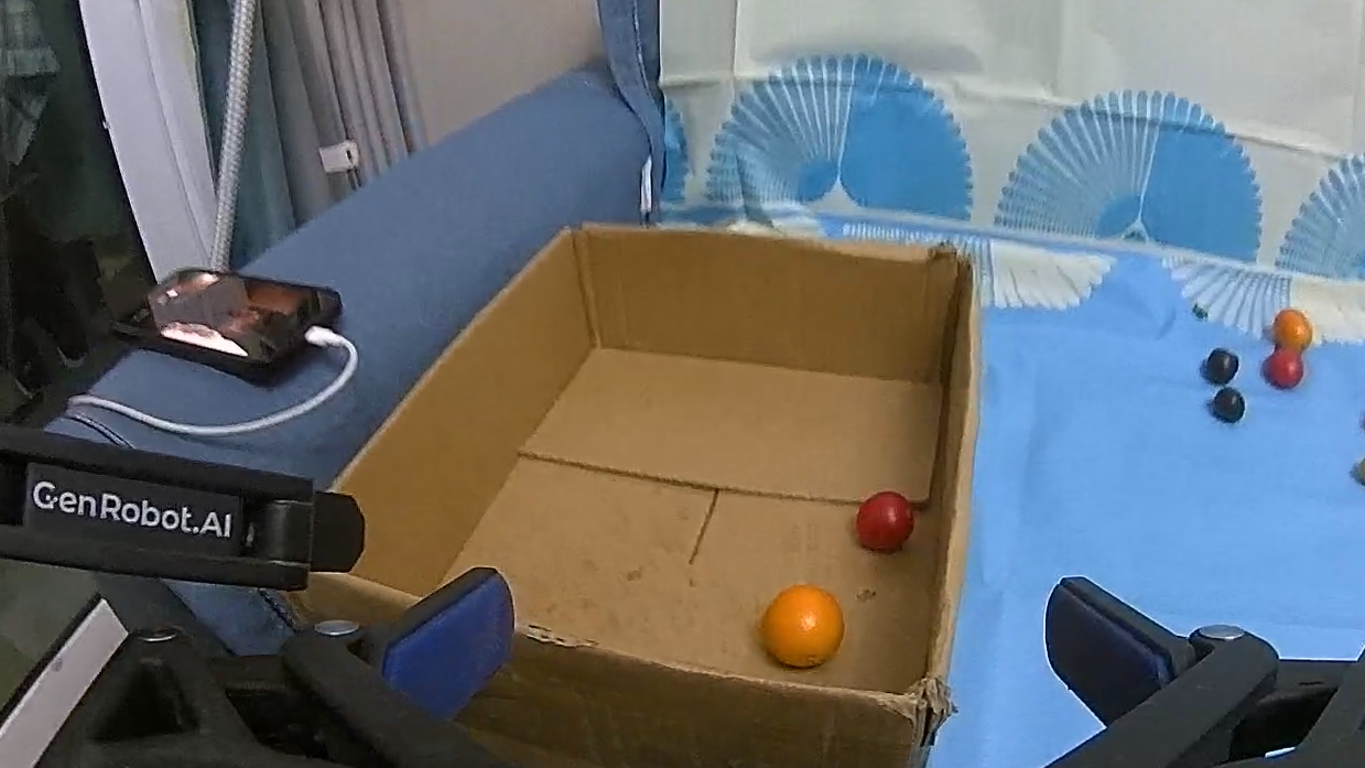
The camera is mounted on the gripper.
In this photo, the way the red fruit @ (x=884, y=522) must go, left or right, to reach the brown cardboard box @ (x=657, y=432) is left.
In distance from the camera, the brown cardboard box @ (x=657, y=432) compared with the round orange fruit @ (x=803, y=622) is farther.
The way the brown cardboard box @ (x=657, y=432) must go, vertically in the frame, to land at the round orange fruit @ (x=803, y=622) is down.
